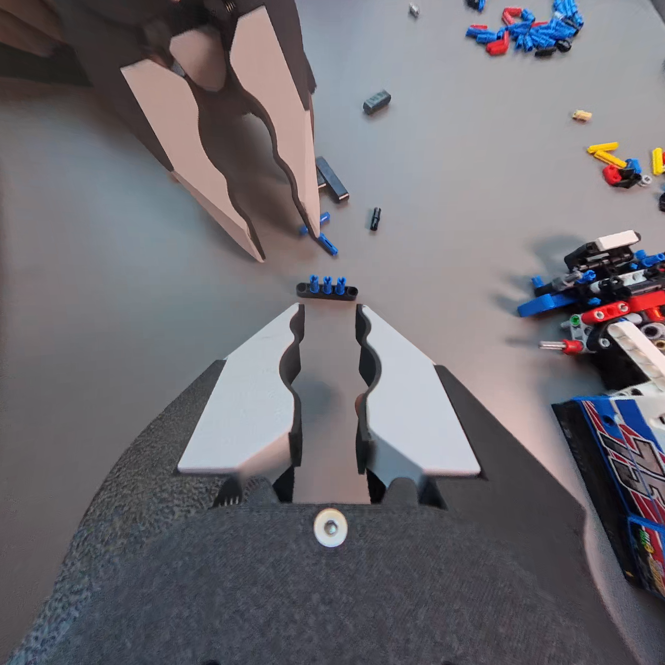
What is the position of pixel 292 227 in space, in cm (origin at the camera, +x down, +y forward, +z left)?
(-7.3, 19.5, 2.8)

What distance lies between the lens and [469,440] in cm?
6.9

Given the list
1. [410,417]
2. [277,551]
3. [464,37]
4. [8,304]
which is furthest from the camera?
[464,37]

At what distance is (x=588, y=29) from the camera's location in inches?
9.95

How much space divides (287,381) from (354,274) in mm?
111

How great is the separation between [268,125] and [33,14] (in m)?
0.198

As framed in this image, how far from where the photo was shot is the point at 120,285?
0.179 meters

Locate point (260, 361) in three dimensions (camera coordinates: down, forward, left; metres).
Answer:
(0.010, 0.094, 0.024)

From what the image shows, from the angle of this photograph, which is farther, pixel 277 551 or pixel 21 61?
pixel 21 61

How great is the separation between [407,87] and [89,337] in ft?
0.979

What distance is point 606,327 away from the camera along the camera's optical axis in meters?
0.157

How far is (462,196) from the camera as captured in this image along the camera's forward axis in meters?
0.206

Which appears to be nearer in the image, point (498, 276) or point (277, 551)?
point (277, 551)

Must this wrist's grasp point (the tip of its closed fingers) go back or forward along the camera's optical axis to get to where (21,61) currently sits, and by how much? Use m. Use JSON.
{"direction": "forward", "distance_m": 0.055}

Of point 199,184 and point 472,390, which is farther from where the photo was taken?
point 472,390

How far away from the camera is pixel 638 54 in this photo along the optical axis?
0.812 feet

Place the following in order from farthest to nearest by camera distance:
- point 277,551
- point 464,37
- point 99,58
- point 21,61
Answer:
point 464,37 > point 21,61 > point 99,58 > point 277,551

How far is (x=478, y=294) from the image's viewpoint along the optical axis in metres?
0.189

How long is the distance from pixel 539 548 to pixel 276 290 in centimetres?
16.6

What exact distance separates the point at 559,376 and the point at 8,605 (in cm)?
32.6

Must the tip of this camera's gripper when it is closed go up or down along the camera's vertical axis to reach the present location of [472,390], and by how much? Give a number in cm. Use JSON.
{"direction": "down", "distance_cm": 5.0}

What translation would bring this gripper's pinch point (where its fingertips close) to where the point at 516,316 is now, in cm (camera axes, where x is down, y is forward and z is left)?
(0.4, 3.3, -12.3)

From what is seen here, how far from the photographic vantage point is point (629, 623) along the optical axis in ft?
0.485

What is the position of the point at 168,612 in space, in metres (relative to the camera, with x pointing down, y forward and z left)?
(0.041, 0.040, 0.024)

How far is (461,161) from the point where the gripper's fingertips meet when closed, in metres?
0.164

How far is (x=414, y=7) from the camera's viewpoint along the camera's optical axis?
24.3cm

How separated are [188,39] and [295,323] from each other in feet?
0.496
